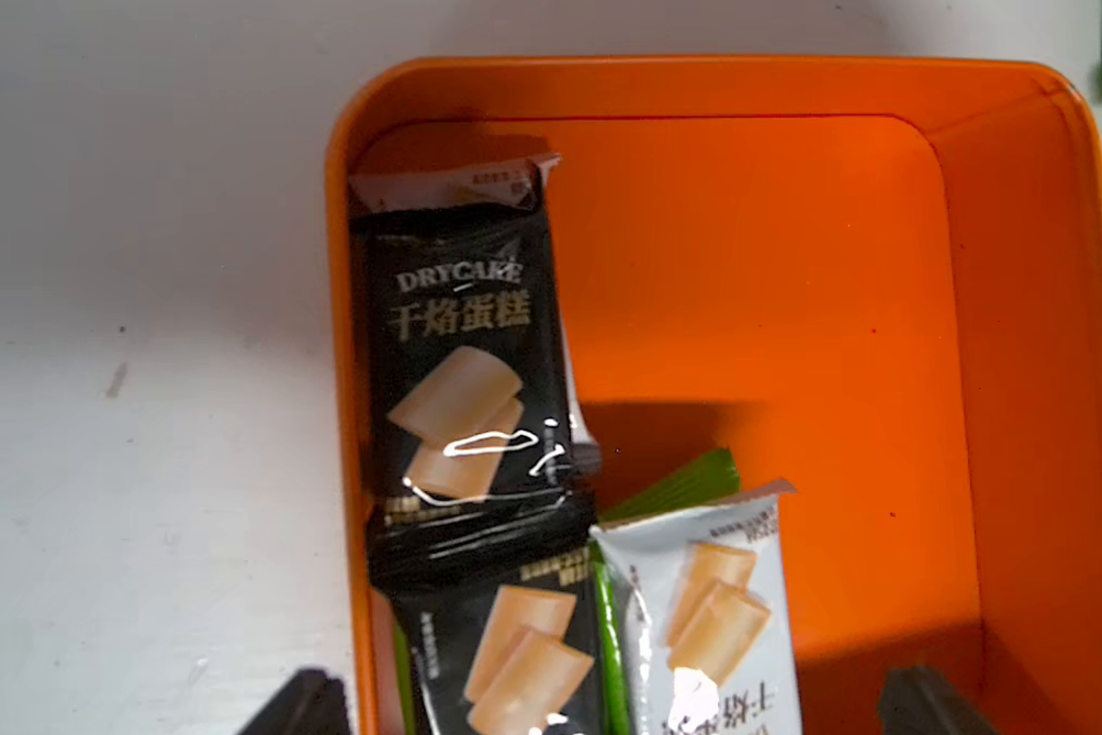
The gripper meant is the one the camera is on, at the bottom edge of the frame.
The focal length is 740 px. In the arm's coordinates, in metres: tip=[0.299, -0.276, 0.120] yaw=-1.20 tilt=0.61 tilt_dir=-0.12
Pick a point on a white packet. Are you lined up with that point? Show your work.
White packet: pixel (719, 663)
Where the gripper would land if lowered straight down: (512, 533)
Gap right in the image ≈ 0.050 m
Gap up in the image ≈ -0.032 m
Image right, in the arm's axes = (cos(yaw), sin(yaw)) = (cos(-1.20), sin(-1.20)) = (0.362, -0.932)
Image up, in the arm's axes = (-sin(yaw), cos(yaw)) = (0.932, 0.362)
Move = gap right × image right + gap up × image up = 0.050 × (0.362, -0.932) + (-0.032) × (0.932, 0.362) = (-0.012, -0.058) m
Target = tip + move = (0.299, -0.276) + (-0.012, -0.058) = (0.287, -0.334) m
Distance to move = √((-0.012)² + (-0.058)²) = 0.059 m
Lined up (within 0.02 m)? 0.059 ≥ 0.02, so no
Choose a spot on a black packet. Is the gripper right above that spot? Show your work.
Black packet: pixel (462, 319)
Where the gripper would land if lowered straight down: (512, 533)
Gap right in the image ≈ -0.012 m
Gap up in the image ≈ 0.046 m
Image right, in the arm's axes = (cos(yaw), sin(yaw)) = (cos(-1.20), sin(-1.20)) = (0.362, -0.932)
Image up, in the arm's axes = (-sin(yaw), cos(yaw)) = (0.932, 0.362)
Move = gap right × image right + gap up × image up = -0.012 × (0.362, -0.932) + 0.046 × (0.932, 0.362) = (0.039, 0.028) m
Target = tip + move = (0.299, -0.276) + (0.039, 0.028) = (0.338, -0.248) m
Distance to move = √(0.039² + 0.028²) = 0.048 m
Lined up (within 0.02 m)? 0.048 ≥ 0.02, so no
